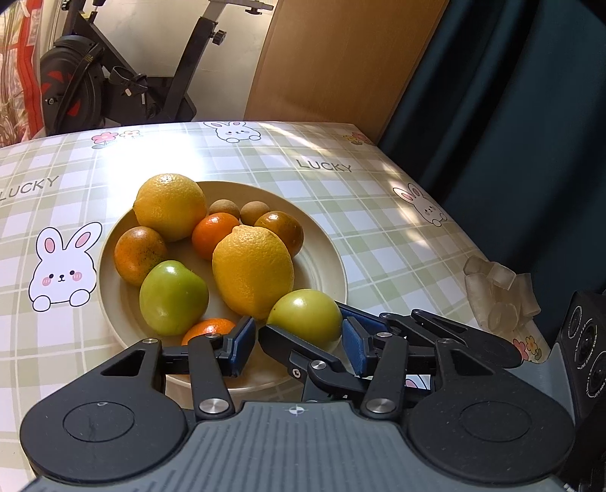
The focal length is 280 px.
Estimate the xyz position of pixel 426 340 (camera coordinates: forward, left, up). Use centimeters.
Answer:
(13.8, -7.1, -4.6)

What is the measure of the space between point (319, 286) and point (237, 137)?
0.889 feet

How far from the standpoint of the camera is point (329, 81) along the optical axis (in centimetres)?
51.4

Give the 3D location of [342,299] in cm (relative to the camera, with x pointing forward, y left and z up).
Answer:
(21.6, -3.5, -3.4)

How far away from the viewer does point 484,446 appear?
0.127ft

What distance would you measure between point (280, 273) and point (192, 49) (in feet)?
2.935

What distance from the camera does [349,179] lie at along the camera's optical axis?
39.1 centimetres

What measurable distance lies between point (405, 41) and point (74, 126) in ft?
3.966

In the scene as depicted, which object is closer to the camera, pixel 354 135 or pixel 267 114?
pixel 354 135

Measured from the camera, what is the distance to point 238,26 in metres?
0.909

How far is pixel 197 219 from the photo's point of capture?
21.4 centimetres

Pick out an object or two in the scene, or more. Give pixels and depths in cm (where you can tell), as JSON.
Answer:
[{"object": "wooden panel", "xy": [341, 57], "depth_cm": 46.9}, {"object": "exercise bike", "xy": [114, 83]}, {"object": "dark curtain", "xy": [511, 133], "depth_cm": 32.6}, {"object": "beige plate", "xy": [333, 257], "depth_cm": 24.5}, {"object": "green apple", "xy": [172, 297], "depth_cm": 15.6}]

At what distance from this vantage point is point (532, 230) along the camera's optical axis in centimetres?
34.1

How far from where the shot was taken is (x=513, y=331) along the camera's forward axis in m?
0.288

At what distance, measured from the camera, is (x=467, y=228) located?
1.431ft

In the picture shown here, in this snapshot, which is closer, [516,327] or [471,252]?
[516,327]

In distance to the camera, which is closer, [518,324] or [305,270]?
[305,270]

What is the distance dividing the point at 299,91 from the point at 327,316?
0.543m
